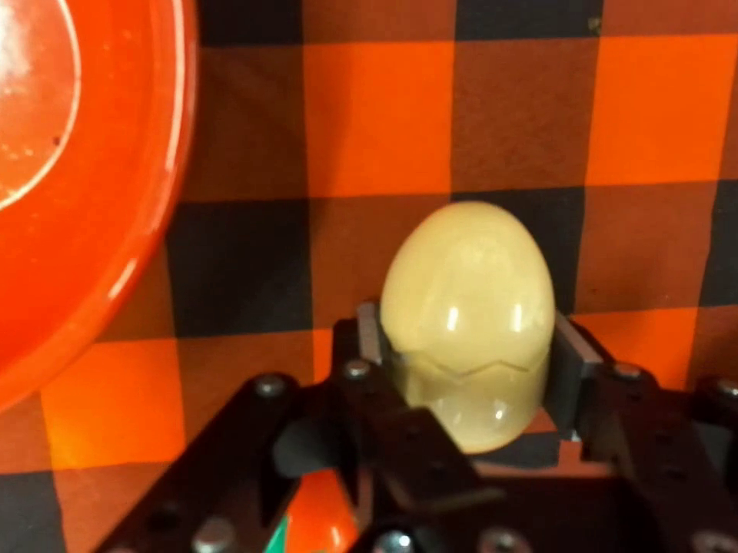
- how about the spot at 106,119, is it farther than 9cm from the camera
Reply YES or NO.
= YES
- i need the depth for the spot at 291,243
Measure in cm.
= 16.2
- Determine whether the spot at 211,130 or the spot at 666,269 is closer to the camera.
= spot at 211,130
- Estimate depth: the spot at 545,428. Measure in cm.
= 18.6
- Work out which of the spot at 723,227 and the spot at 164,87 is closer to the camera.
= spot at 164,87
